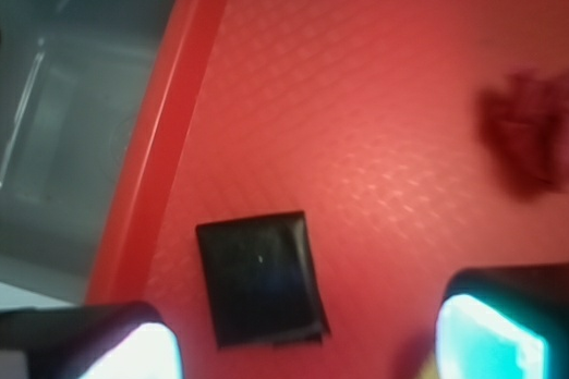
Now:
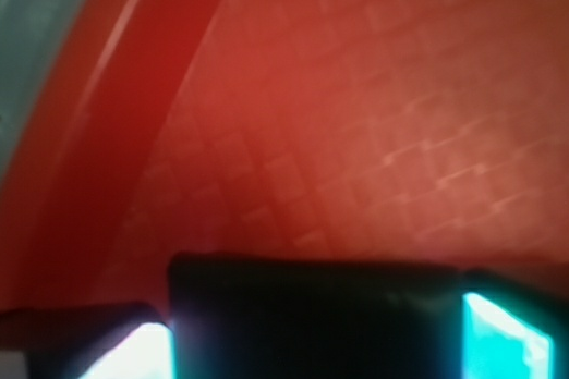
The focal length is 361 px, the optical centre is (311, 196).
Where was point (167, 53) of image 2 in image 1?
[171, 152]
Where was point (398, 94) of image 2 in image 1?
[278, 150]
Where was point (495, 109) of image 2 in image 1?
[323, 149]
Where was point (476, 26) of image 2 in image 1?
[308, 113]
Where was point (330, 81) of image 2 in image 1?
[247, 150]
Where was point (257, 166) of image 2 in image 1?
[221, 194]
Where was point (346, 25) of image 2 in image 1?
[250, 124]
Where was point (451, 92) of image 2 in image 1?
[302, 145]
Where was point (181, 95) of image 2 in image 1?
[179, 169]
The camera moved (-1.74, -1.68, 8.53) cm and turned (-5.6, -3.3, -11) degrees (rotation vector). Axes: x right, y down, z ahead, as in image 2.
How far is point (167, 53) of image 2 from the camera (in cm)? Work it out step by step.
Same point in image 1: (171, 152)
Lens distortion: small
With the camera's turn undone = (171, 152) rotated by (5.6, 3.3, 11) degrees = (206, 93)
Parallax in y = 93 - 53 = 40 px
Pixels from centre = 93 - 196 = -103 px
Depth = (focal length × move down - pixels from centre × move ahead) / parallax = (361 × (-1.68) - (-103) × 8.53) / 40 = (-606.48 - (-878.59)) / 40 = 272.11 / 40 = 6.8 cm
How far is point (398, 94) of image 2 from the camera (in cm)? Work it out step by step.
Same point in image 1: (278, 150)
Lens distortion: small
With the camera's turn undone = (278, 150) rotated by (5.6, 3.3, 11) degrees = (311, 110)
Parallax in x = 311 - 398 = -87 px
Pixels from centre = 311 - 311 = 0 px
Depth = (focal length × move right - pixels from centre × move ahead) / parallax = (361 × (-1.74) - 0 × 8.53) / (-87) = (-628.14 - 0) / (-87) = -628.14 / (-87) = 7.2 cm
